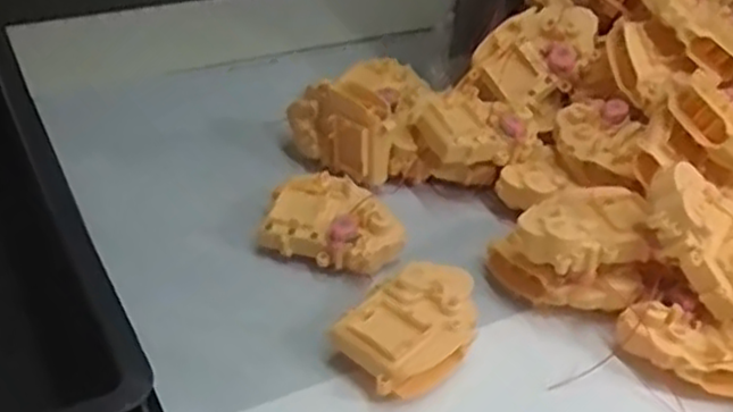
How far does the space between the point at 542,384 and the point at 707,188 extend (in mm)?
158

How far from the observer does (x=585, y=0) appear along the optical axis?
68.4cm

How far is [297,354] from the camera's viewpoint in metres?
0.49

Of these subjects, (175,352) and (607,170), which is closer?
(175,352)

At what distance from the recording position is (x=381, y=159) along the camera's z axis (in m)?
0.61

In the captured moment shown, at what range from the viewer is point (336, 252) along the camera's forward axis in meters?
0.54

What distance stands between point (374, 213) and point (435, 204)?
10.0cm

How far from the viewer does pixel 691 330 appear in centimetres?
48.9

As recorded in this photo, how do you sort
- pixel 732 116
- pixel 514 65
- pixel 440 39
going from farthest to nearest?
pixel 440 39 → pixel 514 65 → pixel 732 116

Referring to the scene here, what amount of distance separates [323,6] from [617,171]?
0.37 m

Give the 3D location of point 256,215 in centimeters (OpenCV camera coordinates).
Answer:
(-7.8, 0.8, 58.0)

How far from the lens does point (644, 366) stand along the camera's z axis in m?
0.49

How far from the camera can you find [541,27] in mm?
655

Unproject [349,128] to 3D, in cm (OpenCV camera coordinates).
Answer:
(-1.2, -5.6, 60.9)

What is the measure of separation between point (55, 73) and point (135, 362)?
38.7cm

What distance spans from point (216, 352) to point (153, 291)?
8.7 centimetres

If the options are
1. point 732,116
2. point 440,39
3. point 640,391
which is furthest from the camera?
point 440,39

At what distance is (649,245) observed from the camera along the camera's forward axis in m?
0.50

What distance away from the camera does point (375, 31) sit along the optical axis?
0.84 metres

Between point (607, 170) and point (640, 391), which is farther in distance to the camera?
point (607, 170)

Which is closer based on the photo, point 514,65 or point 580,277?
point 580,277

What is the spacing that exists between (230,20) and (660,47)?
40.7cm

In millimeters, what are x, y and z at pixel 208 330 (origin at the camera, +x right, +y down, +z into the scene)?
(-101, 81, 515)
